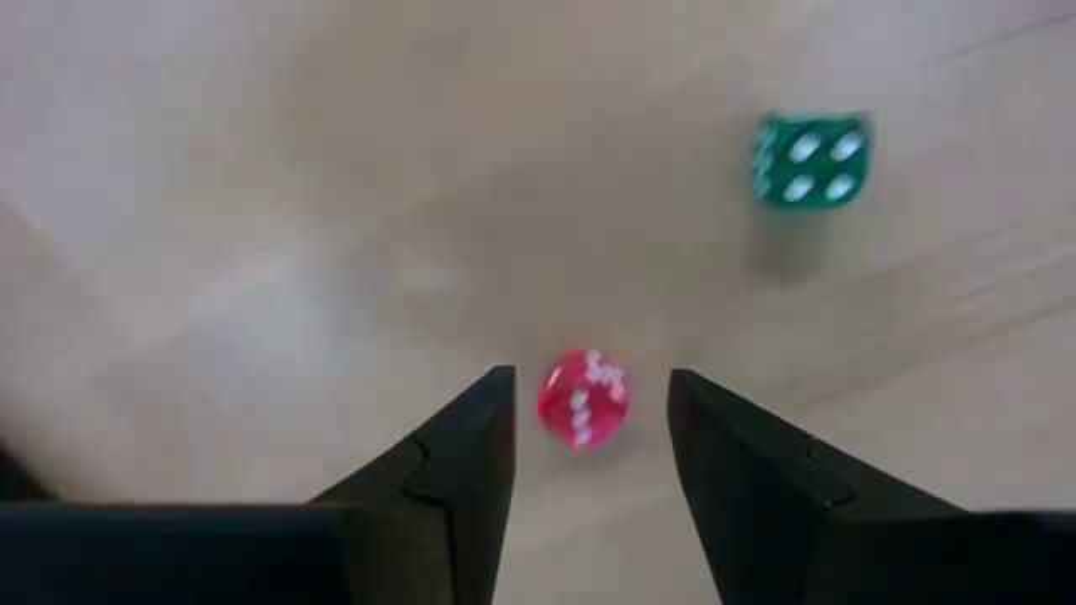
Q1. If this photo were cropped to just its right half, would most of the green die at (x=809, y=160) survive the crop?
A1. Yes

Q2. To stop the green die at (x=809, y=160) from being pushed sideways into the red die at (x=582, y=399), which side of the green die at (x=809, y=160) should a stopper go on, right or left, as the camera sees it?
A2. Left

